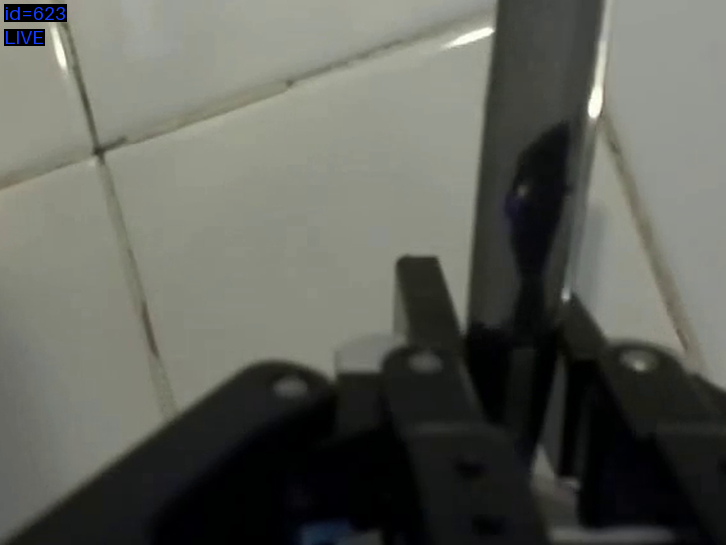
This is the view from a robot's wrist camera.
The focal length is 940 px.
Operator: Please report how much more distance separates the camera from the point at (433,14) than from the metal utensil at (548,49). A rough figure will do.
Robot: 9 cm
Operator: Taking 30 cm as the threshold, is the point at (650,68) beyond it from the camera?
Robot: nope
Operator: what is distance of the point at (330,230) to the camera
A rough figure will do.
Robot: 21 cm
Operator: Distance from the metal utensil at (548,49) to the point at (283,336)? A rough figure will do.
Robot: 10 cm
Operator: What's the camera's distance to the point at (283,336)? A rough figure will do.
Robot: 21 cm
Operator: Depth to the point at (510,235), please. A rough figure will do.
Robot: 14 cm
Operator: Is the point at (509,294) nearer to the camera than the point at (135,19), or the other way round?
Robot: the point at (509,294)
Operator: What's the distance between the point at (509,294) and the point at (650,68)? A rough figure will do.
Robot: 9 cm
